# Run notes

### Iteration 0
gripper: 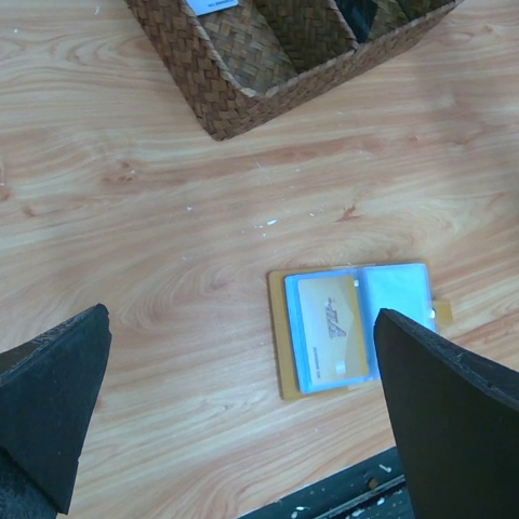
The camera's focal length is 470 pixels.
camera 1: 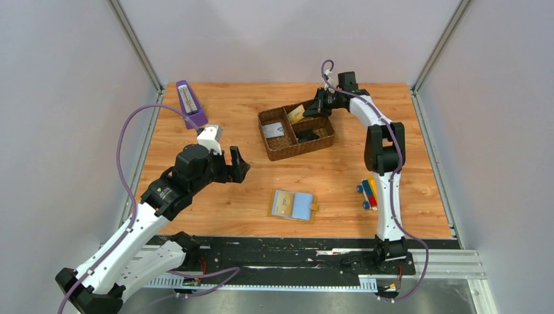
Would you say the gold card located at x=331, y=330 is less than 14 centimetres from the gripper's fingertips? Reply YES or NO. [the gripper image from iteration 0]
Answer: NO

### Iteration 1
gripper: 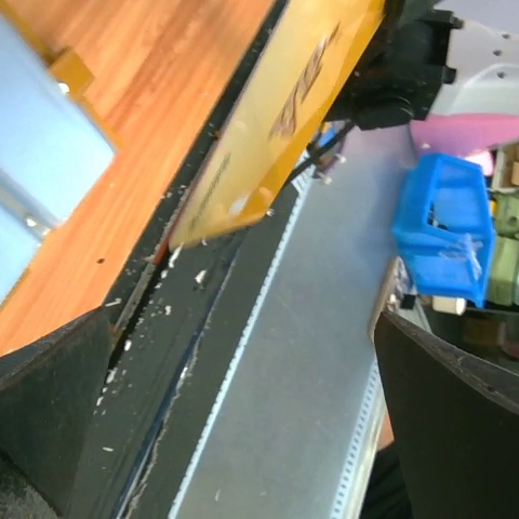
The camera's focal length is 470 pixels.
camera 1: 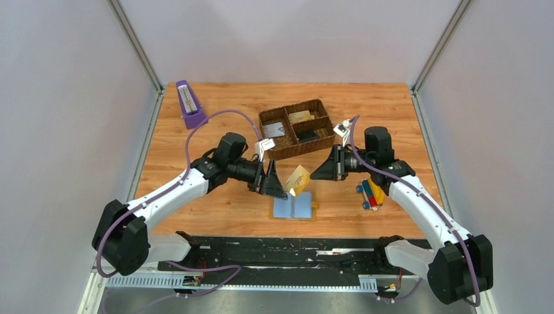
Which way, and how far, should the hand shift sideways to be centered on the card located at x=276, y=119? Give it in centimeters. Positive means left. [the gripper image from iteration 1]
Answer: -1.0
